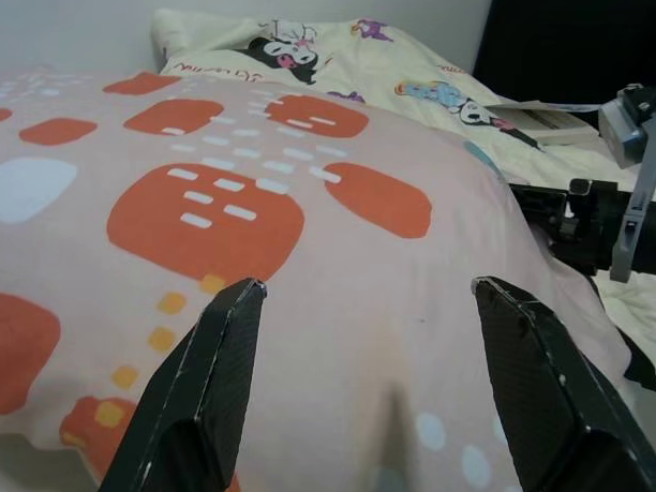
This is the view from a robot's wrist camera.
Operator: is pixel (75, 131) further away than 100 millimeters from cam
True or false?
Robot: true
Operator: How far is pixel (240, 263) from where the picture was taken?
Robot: 174 millimeters
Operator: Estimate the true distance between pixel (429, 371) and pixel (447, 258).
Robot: 55 millimeters
